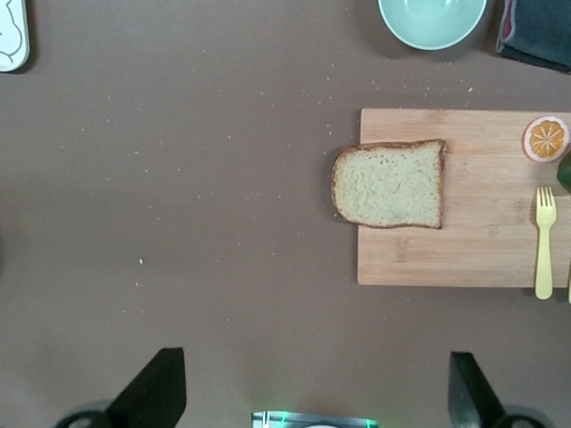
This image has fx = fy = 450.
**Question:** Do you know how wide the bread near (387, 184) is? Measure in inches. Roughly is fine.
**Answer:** Around 5 in, I'd say.

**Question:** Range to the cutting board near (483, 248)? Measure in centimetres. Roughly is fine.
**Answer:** It's about 60 cm away.

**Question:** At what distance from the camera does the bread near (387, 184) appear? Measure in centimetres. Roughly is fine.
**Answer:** Roughly 57 cm.

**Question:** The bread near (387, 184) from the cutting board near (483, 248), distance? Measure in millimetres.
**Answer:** Roughly 161 mm in a straight line.

